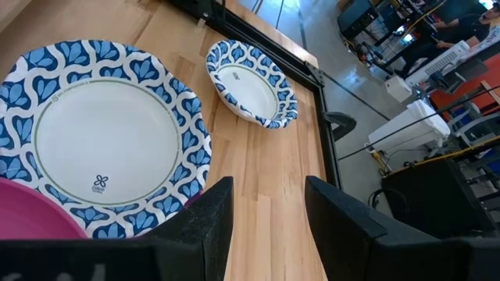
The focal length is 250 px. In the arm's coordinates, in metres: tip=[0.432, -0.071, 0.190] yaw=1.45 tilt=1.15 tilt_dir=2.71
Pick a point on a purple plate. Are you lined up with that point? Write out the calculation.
Purple plate: at (33, 218)
Where the gripper would land if lowered straight down: (139, 272)
Gap right in the image: about -0.089 m
Gap up in the image: about 0.011 m
Image right, in the arm's axes = (cos(yaw), sin(yaw)) = (cos(1.45), sin(1.45)) = (0.121, 0.993)
Image up, in the arm's axes = (-sin(yaw), cos(yaw)) = (-0.993, 0.121)
Move = gap right * image right + gap up * image up = -0.089 * (0.121, 0.993) + 0.011 * (-0.993, 0.121) = (-0.022, -0.087) m
Goal = tip + move = (0.432, -0.071) + (-0.022, -0.087) = (0.410, -0.158) m
Distance to move = sqrt((-0.022)^2 + (-0.087)^2) = 0.090 m
Lined up (within 0.02 m)? 0.090 >= 0.02, so no
